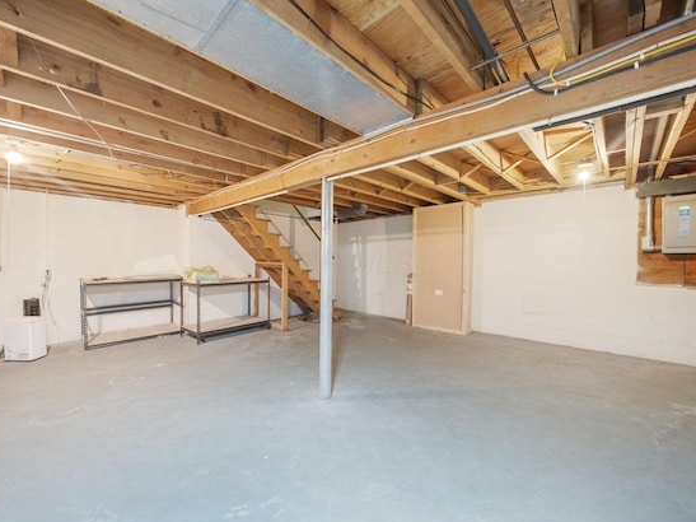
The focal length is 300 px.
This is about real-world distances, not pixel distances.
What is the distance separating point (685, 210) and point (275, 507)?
488 centimetres

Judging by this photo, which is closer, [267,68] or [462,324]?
[267,68]

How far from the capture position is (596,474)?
5.93 ft

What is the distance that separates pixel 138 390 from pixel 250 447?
1.46 meters

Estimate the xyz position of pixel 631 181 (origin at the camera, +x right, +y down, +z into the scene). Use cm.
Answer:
(328, -93, 374)

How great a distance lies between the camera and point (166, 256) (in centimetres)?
499

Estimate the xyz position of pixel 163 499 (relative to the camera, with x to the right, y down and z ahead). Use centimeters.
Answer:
(-94, 121, 148)

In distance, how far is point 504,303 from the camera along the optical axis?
192 inches

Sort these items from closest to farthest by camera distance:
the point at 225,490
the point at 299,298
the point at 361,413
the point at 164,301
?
the point at 225,490 < the point at 361,413 < the point at 164,301 < the point at 299,298

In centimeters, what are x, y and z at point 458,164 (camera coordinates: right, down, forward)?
(125, -110, 356)

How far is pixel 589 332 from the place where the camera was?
13.8ft

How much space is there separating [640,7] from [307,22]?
4.56 ft

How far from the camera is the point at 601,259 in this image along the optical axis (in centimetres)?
415

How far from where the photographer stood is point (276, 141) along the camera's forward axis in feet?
8.91

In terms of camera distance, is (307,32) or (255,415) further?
(255,415)

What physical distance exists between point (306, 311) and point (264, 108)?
492 cm

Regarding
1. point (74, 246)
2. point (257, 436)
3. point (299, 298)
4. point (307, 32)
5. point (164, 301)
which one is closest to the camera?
point (307, 32)

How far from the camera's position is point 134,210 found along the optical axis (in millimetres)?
4636

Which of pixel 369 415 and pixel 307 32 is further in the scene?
pixel 369 415

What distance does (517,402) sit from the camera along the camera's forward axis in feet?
8.63

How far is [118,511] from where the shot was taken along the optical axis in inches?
54.9

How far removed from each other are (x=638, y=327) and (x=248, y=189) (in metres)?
5.07

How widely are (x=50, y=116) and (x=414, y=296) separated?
499 centimetres
